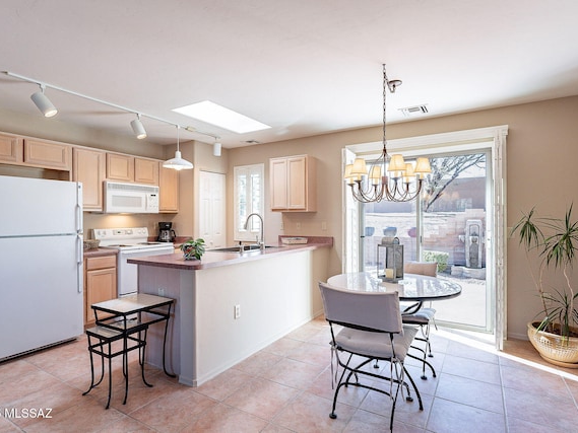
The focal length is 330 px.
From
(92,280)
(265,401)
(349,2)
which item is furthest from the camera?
(92,280)

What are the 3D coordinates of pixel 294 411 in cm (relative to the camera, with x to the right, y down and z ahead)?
(3, 132, 227)

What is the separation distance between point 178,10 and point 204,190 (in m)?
3.53

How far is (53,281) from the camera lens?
3.31 meters

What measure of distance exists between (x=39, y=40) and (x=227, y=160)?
139 inches

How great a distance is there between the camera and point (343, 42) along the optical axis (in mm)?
2303

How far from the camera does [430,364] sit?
2.88 metres

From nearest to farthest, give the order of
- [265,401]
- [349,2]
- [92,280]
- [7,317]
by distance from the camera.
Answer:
1. [349,2]
2. [265,401]
3. [7,317]
4. [92,280]

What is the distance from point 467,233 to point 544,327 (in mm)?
1234

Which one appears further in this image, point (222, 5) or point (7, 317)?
point (7, 317)

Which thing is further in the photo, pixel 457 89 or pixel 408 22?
pixel 457 89

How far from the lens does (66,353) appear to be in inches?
127

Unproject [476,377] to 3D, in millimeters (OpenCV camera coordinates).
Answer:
(1535, 1320, 2735)

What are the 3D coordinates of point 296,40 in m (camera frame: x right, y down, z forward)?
(0.05, -1.21, 2.28)

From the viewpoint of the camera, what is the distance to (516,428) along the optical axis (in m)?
2.07

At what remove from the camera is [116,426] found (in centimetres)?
208

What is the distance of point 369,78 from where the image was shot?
9.48 feet

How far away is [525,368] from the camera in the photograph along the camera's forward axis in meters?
2.89

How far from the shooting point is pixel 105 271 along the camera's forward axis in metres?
4.04

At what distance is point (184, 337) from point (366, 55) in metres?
2.58

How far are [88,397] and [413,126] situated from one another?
4.17 metres

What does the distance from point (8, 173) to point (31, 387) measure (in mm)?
2463
